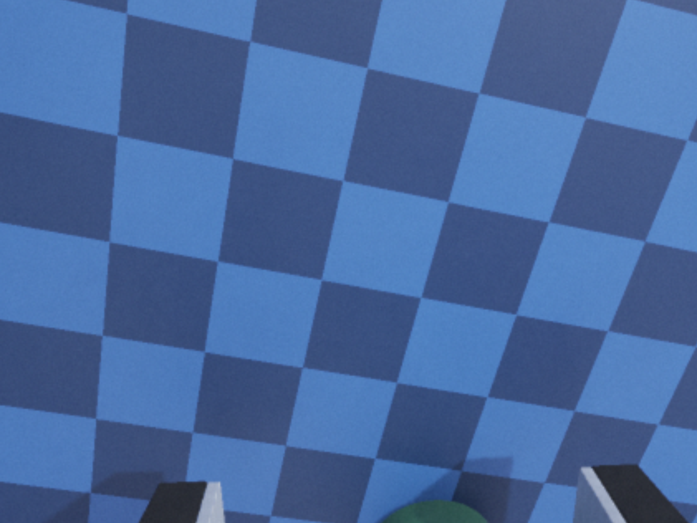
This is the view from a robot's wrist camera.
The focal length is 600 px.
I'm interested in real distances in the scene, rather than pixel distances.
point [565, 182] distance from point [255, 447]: 8.3 centimeters
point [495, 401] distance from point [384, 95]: 6.8 centimeters
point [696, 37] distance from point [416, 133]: 5.0 centimeters
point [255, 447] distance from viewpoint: 12.8 centimeters
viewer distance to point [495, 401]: 12.7 centimeters
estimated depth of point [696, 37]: 10.1 centimeters
